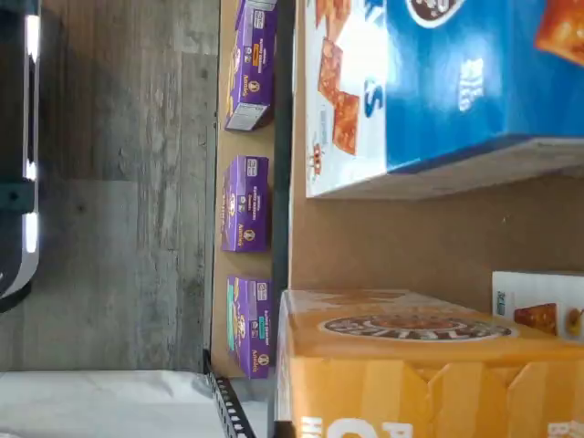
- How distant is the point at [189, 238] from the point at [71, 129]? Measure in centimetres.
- 28.4 centimetres
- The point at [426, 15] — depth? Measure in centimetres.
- 18.2 centimetres
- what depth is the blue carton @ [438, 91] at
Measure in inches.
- 6.8 inches
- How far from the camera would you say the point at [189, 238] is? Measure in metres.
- 1.031 metres
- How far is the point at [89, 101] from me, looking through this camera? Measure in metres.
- 0.999 metres
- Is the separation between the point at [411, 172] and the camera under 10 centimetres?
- No
